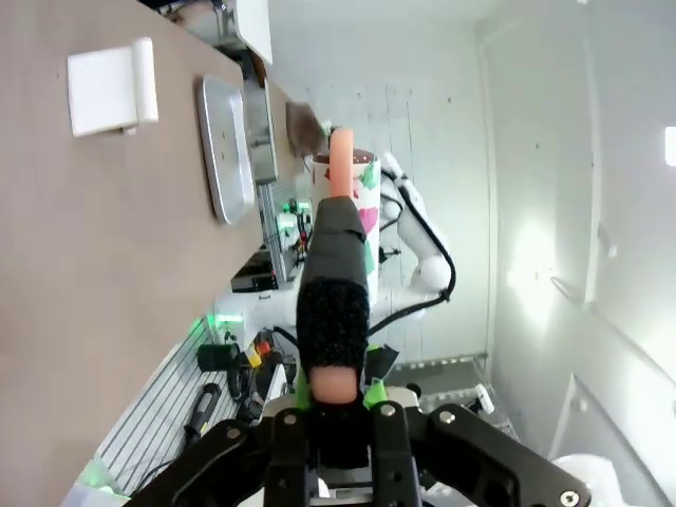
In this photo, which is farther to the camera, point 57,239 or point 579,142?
point 579,142

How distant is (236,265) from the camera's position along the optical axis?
95.9 cm

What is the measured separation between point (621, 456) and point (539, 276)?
177.8 centimetres

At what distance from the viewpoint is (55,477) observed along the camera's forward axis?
26.0cm

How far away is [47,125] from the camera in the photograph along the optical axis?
301 millimetres

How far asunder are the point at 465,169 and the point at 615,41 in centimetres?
262.8

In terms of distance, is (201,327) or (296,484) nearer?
(296,484)

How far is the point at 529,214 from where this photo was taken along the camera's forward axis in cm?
324.2

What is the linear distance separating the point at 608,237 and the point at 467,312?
106.43 inches

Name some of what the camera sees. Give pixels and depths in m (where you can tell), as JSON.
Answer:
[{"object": "white container", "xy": [368, 202]}, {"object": "slim rod", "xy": [334, 318], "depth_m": 0.099}]

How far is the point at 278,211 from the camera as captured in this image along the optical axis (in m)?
2.359

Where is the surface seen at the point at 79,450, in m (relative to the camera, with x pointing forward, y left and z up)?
(0.312, 0.291, -0.194)

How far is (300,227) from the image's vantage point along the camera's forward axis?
2.343 m

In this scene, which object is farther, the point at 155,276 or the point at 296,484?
the point at 155,276

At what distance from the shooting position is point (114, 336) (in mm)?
424

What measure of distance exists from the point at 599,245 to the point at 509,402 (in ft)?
7.916

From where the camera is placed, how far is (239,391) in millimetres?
1193

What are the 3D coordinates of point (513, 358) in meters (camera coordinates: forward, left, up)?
(3.797, -1.826, -0.934)
